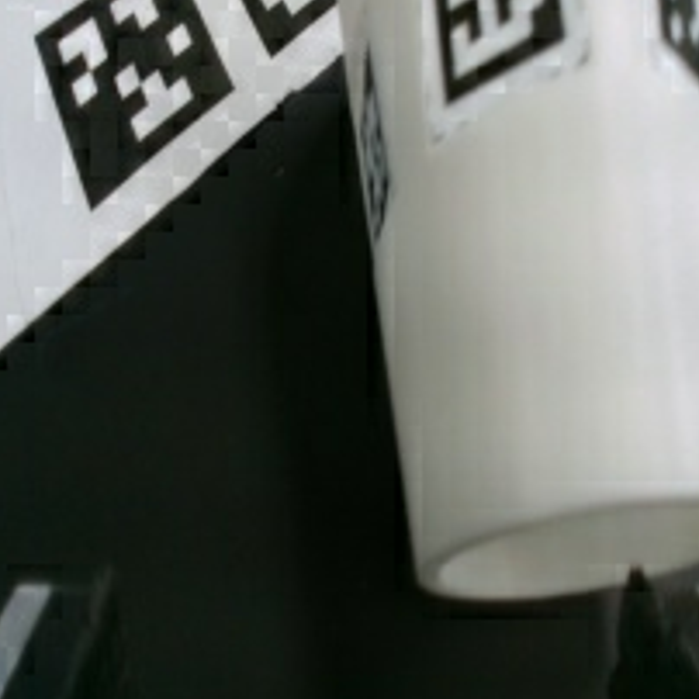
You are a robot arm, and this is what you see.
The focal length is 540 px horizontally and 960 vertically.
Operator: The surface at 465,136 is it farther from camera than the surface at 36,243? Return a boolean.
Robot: false
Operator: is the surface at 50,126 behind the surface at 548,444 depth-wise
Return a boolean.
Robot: true
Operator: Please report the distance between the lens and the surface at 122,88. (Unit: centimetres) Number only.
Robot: 17.2
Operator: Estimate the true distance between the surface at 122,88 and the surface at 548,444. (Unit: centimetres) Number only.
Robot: 14.4
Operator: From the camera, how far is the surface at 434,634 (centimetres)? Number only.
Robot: 12.8
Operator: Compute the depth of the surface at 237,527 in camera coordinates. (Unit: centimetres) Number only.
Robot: 13.4
